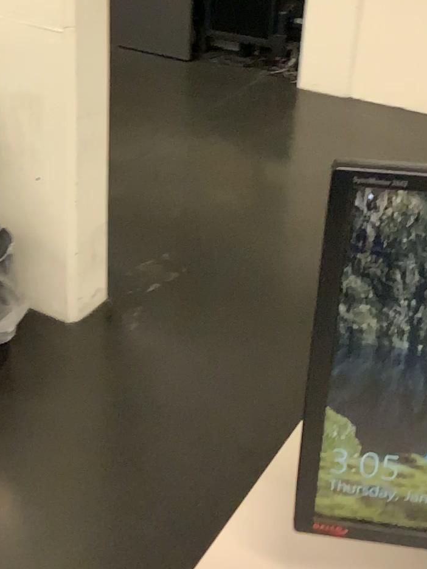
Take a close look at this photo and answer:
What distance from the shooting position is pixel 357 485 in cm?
92

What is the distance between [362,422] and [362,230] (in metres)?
0.19

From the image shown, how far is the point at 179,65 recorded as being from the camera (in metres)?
4.57

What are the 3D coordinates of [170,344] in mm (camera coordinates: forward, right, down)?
(2588, -113, 156)

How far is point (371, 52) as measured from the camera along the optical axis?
4.13 metres

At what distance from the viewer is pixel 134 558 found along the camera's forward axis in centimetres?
195

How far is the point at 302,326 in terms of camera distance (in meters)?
2.70

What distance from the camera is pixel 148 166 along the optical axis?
352 centimetres

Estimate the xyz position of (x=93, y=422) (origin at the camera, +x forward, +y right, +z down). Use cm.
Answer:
(230, -28, 32)

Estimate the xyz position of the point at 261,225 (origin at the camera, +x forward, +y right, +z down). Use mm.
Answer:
(3177, 157, -191)

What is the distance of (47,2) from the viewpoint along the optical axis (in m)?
2.22

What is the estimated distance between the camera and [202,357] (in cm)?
254

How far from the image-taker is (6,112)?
233cm
